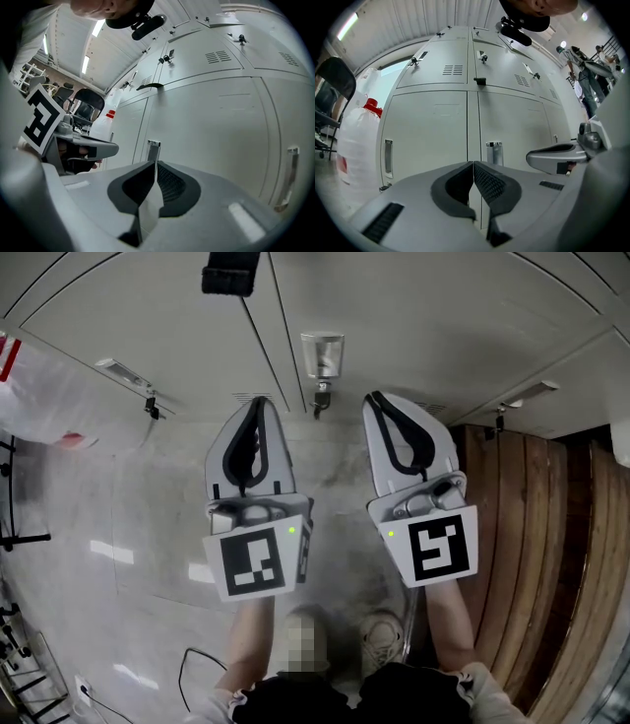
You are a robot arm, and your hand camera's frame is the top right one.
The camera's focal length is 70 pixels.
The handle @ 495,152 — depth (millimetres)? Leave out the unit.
165
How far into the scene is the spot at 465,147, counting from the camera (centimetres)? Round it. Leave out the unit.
16
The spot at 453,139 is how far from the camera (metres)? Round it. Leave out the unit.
0.16
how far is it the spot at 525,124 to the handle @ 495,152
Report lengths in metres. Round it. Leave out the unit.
0.13
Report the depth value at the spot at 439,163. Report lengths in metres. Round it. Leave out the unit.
0.14
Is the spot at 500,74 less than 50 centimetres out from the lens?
yes
